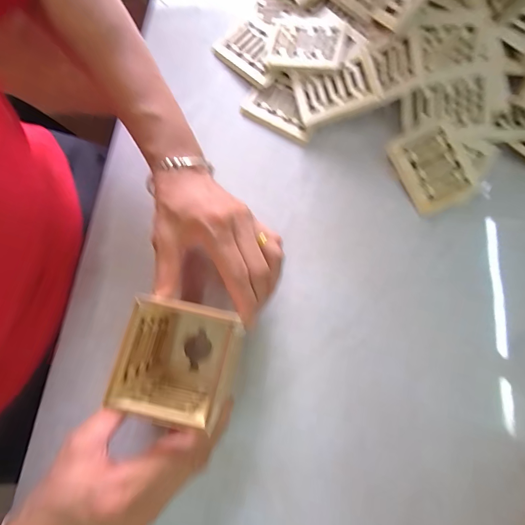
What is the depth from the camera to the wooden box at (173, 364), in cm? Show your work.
Opposite edges: (191, 302), (160, 423)
Actual span parallel to the image plane ≈ 9.1 cm
Span in pixels = sqrt((191 - 160)^2 + (423 - 302)^2) = 125 px
Focal length ≈ 320 px
Distance from the camera = focal length * actual span / span in pixels = 320 * 9.1 / 125 = 23.3 cm
